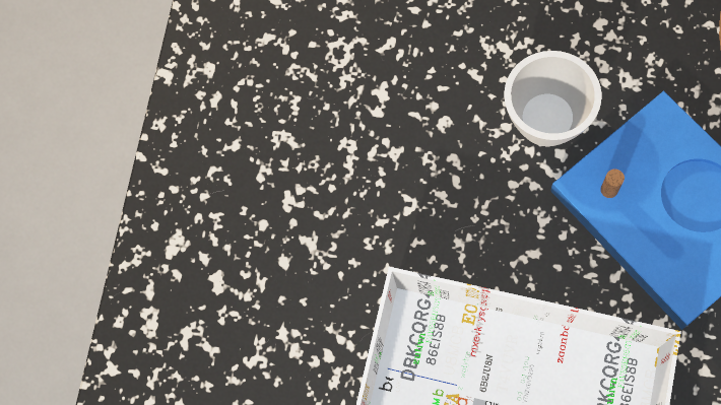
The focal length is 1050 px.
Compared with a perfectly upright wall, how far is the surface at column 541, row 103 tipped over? 90 deg.
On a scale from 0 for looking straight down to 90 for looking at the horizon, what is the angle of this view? 16 deg.
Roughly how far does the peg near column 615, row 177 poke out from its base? 24mm.
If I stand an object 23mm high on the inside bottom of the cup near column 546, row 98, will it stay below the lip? Yes.
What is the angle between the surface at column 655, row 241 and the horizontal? 0 deg.
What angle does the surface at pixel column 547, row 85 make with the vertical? 16 deg.
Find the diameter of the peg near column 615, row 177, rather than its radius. 10mm.
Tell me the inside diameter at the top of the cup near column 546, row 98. 47mm.
